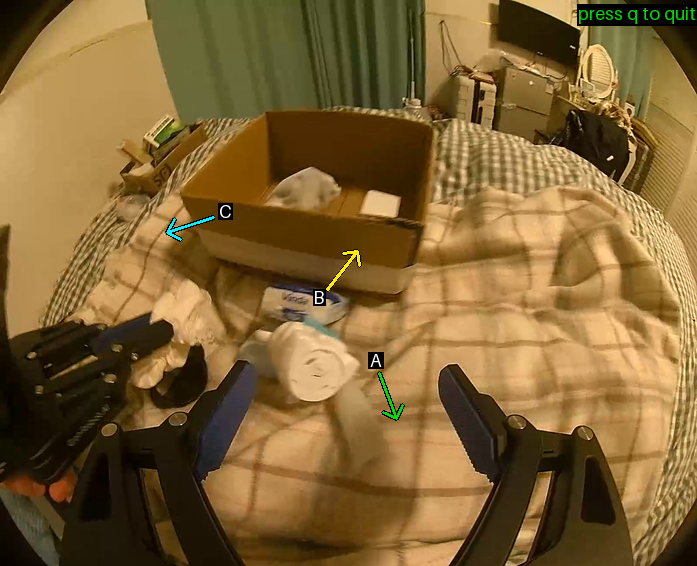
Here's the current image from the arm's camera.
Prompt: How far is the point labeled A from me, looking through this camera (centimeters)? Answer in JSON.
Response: {"estimate_cm": 14.4}

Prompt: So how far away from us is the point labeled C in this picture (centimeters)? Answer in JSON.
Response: {"estimate_cm": 27.4}

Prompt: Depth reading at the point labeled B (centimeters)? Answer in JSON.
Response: {"estimate_cm": 20.4}

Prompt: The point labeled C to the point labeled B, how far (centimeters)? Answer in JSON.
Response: {"estimate_cm": 24.6}

